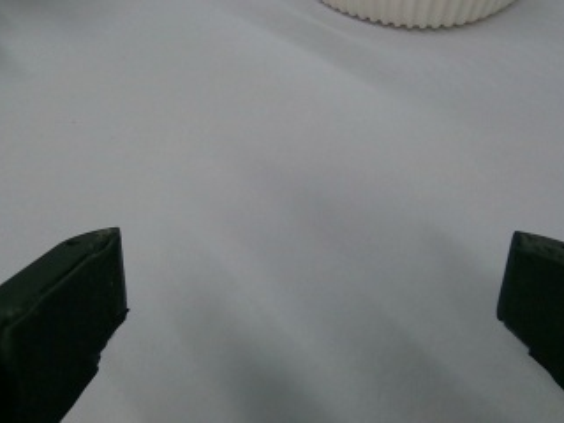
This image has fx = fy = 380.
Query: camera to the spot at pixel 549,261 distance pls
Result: 7.6 cm
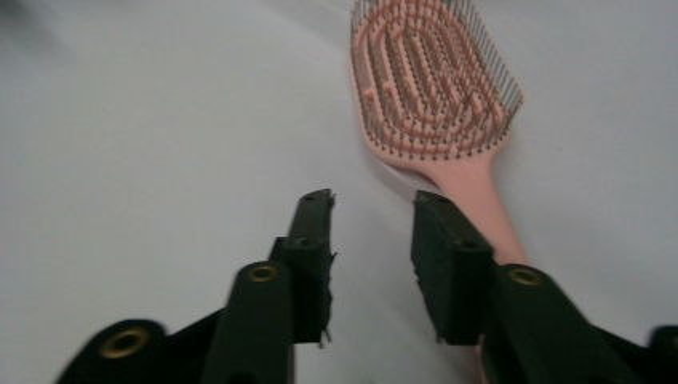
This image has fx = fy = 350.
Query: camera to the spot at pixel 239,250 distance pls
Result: 15.6 cm
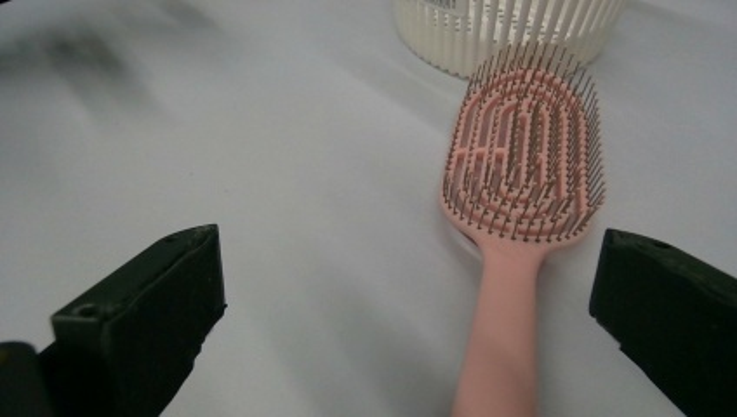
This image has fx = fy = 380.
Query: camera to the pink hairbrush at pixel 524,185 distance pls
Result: 17.3 cm
